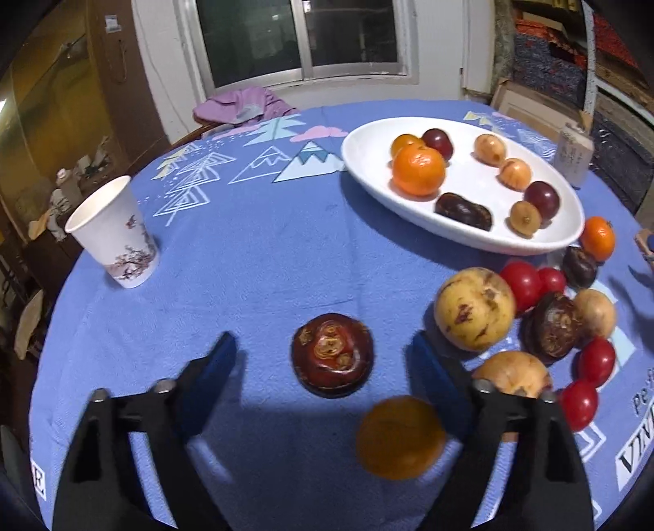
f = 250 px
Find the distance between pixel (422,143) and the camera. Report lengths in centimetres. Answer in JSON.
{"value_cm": 20.5}

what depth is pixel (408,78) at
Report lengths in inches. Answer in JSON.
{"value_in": 39.9}

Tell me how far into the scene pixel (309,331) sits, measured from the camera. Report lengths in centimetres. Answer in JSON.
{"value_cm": 11.8}

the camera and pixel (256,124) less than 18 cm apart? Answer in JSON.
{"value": false}

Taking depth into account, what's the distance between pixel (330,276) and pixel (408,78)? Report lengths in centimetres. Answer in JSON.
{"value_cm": 141.9}

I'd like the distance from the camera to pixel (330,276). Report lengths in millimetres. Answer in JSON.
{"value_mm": 163}

